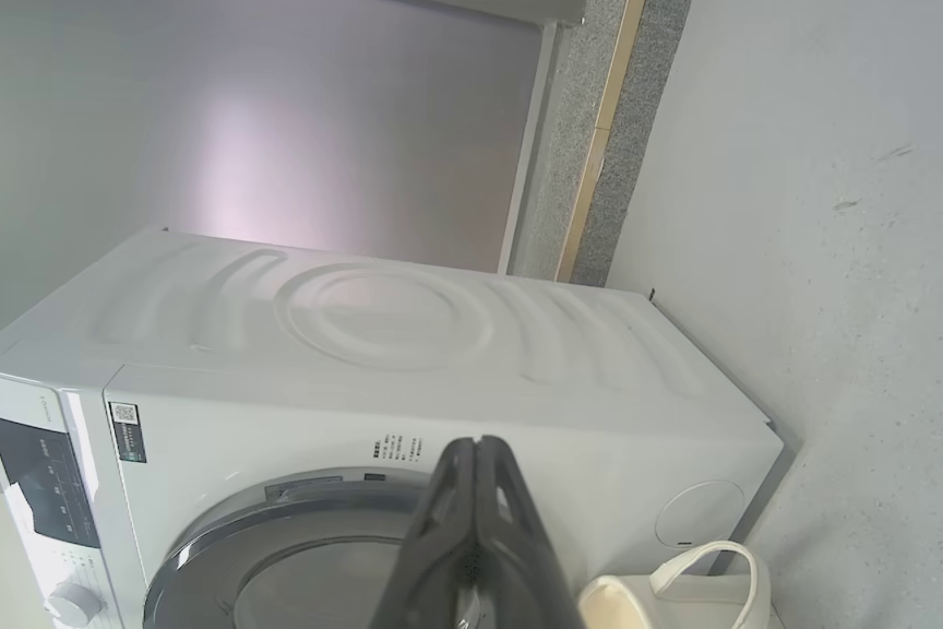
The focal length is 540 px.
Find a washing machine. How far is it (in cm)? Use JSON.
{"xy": [227, 395], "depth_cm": 48.9}
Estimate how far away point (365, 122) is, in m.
1.187
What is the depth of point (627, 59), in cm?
94.0
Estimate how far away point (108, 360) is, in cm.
50.8
